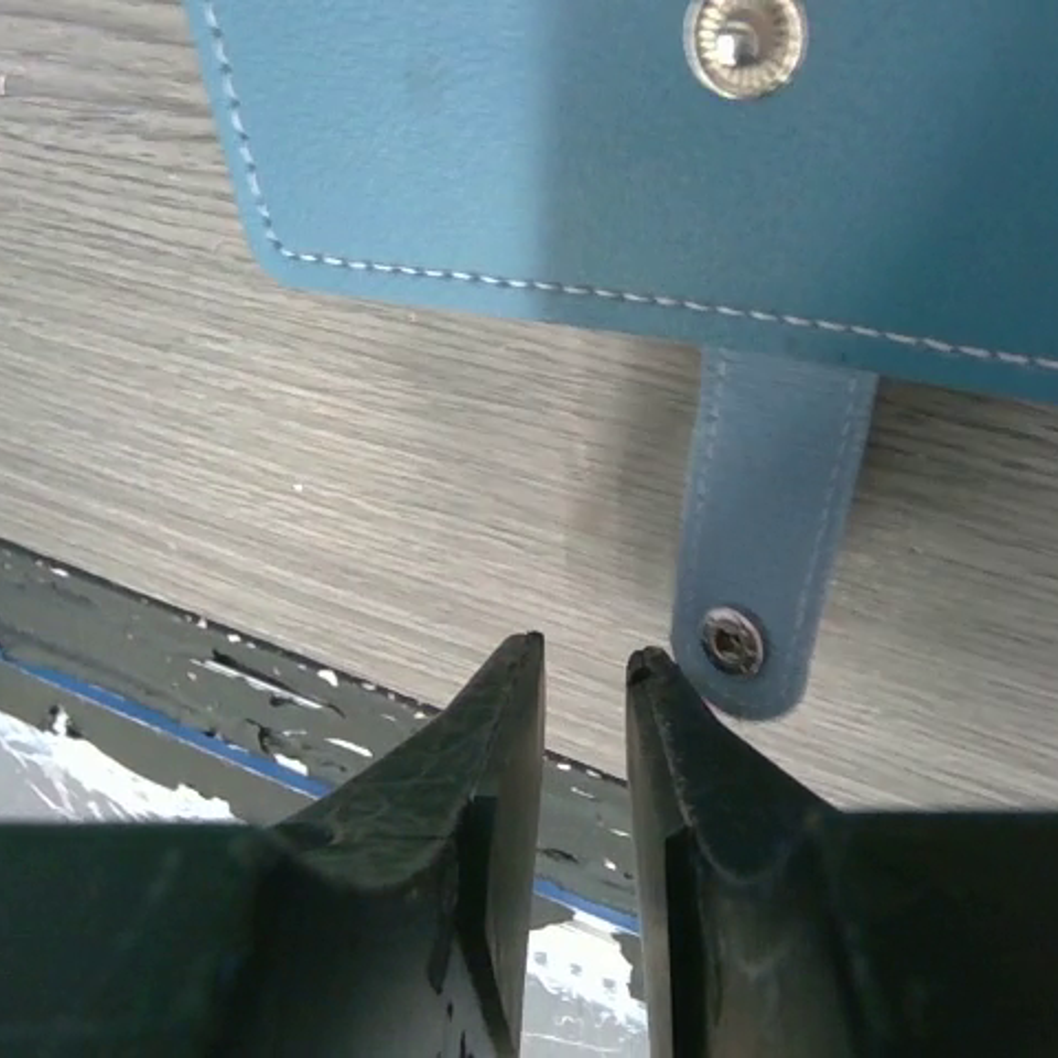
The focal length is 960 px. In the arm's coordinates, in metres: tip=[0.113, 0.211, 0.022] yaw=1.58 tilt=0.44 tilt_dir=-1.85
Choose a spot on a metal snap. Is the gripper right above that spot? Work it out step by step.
Metal snap: pixel (759, 54)
Spot straight below the gripper: (619, 594)
Offset right in the picture ≈ 0.022 m
Offset up in the picture ≈ 0.093 m
Picture right, in the arm's axes = (cos(yaw), sin(yaw)) = (cos(1.58), sin(1.58)) = (-0.009, 1.000)
Picture up, in the arm's axes = (-sin(yaw), cos(yaw)) = (-1.000, -0.009)
Move = offset right * picture right + offset up * picture up = 0.022 * (-0.009, 1.000) + 0.093 * (-1.000, -0.009) = (-0.093, 0.021) m
New position = tip + move = (0.113, 0.211) + (-0.093, 0.021) = (0.020, 0.232) m
Length of the move = sqrt((-0.093)^2 + 0.021^2) = 0.095 m
Lined up (within 0.02 m)? 0.095 >= 0.02, so no
